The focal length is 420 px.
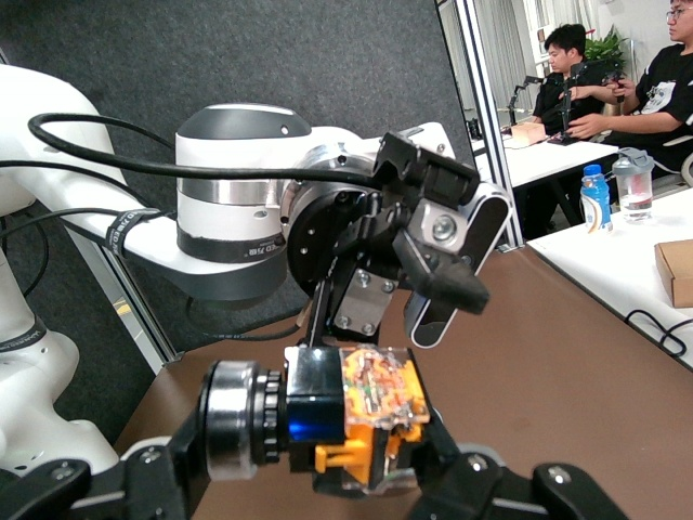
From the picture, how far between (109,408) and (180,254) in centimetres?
105.8

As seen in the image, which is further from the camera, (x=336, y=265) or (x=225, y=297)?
(x=225, y=297)

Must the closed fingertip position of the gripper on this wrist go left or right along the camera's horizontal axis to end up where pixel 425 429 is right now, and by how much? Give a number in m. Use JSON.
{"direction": "right", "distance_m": 0.034}

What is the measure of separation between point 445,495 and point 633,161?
131.8 centimetres

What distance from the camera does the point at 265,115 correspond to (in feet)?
0.92

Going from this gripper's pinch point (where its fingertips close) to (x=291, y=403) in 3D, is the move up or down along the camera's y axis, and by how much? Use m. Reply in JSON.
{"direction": "up", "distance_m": 0.020}

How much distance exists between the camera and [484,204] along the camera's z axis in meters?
0.21

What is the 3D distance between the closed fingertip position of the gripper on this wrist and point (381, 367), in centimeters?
4.5

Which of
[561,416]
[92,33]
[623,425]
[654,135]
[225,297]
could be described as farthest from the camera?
[654,135]

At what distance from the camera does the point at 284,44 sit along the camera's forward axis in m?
1.15

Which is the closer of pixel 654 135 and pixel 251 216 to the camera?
pixel 251 216

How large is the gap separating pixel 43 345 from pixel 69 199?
42.0 cm

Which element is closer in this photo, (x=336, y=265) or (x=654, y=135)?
(x=336, y=265)

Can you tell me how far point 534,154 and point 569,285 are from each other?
153.4 centimetres

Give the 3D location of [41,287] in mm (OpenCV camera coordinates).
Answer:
(-780, 65, 1051)

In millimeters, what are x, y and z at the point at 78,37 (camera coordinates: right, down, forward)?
(-724, -601, 1110)

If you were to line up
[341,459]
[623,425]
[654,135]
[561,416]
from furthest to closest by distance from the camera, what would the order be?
1. [654,135]
2. [561,416]
3. [623,425]
4. [341,459]

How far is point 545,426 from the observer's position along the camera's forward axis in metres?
0.68

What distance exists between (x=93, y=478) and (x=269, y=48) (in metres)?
1.24

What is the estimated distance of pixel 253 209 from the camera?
29.0 cm

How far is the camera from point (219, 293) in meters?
0.31

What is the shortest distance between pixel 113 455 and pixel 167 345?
0.68 metres

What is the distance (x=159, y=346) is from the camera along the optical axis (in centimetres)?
134.2

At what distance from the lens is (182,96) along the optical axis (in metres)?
1.17

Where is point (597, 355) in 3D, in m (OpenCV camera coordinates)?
(0.462, 0.175, 0.775)

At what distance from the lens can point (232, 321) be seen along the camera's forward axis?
141.4 cm

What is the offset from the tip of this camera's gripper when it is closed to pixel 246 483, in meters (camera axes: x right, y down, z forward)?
(-0.181, 0.354, 0.612)
